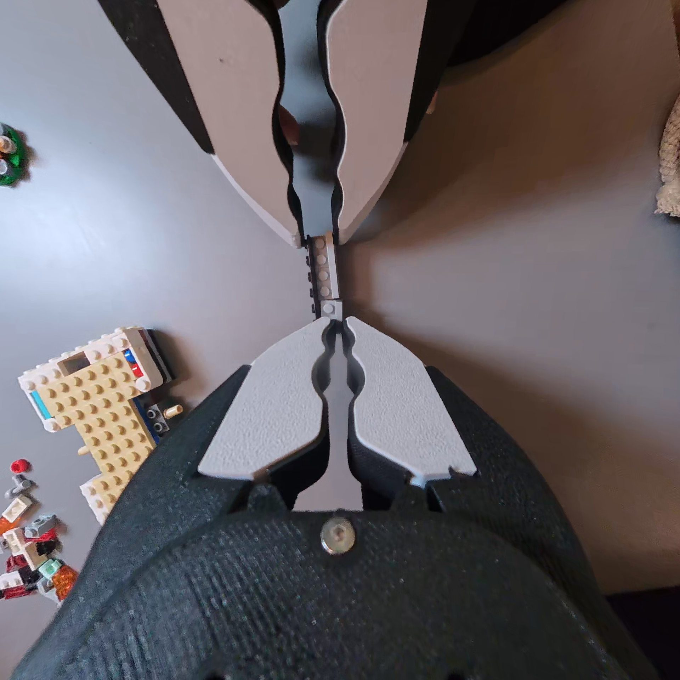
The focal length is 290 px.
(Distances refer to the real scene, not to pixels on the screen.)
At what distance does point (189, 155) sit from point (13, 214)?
105mm

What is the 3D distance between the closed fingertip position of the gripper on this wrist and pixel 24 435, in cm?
20.6

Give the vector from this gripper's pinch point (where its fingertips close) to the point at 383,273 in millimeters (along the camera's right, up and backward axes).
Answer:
(24, 27, -12)

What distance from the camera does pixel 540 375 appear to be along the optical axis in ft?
0.522

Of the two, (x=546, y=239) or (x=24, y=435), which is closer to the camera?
(x=546, y=239)

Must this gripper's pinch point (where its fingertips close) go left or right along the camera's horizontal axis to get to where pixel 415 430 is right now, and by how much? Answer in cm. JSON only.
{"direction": "right", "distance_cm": 2.0}

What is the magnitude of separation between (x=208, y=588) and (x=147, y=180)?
186 millimetres

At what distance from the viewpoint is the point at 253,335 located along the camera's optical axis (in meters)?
0.163

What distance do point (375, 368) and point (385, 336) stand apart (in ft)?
0.067

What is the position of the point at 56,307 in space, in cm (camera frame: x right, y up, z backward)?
(-16.3, 1.9, -16.4)

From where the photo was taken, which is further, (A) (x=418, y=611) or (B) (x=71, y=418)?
(B) (x=71, y=418)

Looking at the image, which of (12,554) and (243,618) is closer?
(243,618)

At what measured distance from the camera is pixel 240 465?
0.213 ft

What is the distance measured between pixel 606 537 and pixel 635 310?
0.438 feet

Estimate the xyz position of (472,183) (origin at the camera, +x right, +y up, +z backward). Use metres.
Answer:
(0.069, 0.081, -0.148)

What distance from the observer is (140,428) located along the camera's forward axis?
0.151m

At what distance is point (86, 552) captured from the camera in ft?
0.599

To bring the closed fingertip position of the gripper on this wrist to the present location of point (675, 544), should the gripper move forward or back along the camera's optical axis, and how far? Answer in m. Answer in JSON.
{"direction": "forward", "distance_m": 0.023}

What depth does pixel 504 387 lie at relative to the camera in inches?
6.33

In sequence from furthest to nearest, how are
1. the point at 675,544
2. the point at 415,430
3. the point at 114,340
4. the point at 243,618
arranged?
1. the point at 675,544
2. the point at 114,340
3. the point at 415,430
4. the point at 243,618

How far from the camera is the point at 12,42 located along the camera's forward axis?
148mm

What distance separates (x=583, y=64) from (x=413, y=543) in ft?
0.720

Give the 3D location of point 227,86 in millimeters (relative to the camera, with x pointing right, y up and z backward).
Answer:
(-33, 74, -83)

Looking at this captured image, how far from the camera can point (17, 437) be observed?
175 millimetres

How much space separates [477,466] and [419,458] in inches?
0.52

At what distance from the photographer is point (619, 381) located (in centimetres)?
15.8

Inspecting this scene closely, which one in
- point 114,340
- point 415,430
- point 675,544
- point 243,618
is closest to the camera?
point 243,618
